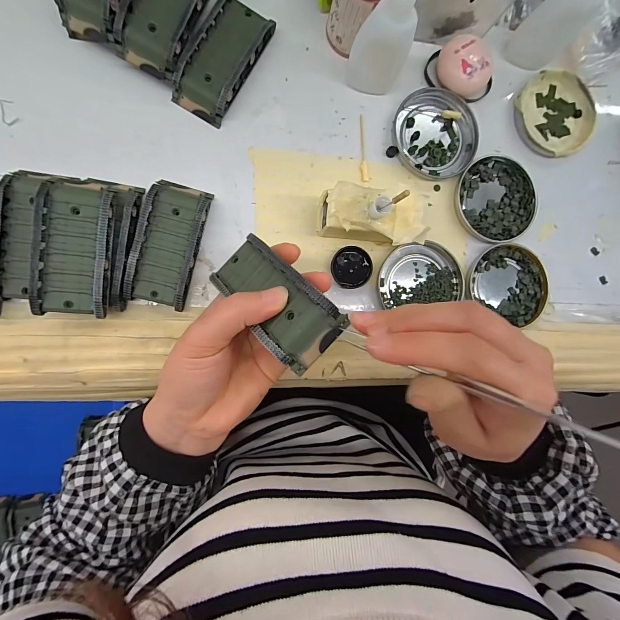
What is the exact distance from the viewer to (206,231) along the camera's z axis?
0.865 ft

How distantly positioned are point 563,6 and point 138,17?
0.337 m

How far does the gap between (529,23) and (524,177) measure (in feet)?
0.430

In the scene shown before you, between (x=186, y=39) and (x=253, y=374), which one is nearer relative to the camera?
(x=253, y=374)

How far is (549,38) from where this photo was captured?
283mm

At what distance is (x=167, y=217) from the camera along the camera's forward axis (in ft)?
0.808

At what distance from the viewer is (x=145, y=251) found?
245mm

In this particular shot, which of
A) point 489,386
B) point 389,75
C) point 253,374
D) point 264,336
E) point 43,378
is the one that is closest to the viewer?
point 489,386

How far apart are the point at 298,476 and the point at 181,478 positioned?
8.0 centimetres

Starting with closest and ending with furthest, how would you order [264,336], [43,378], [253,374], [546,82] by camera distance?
[264,336], [253,374], [43,378], [546,82]

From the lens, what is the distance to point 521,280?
0.302 m

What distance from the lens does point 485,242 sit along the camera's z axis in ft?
0.964

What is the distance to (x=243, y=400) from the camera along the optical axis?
0.677 ft

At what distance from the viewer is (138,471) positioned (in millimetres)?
207

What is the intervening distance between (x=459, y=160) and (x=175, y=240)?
10.30 inches

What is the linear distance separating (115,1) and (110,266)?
0.610ft

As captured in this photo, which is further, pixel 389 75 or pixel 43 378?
pixel 389 75

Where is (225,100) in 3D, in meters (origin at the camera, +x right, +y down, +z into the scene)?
(-0.067, -0.166, 0.252)

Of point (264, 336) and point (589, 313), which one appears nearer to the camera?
point (264, 336)

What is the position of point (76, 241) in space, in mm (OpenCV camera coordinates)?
(-166, -48, 226)

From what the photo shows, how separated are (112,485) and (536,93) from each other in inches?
19.15

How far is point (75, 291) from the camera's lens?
225 millimetres

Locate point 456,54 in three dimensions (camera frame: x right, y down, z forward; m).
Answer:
(0.126, -0.220, 0.274)
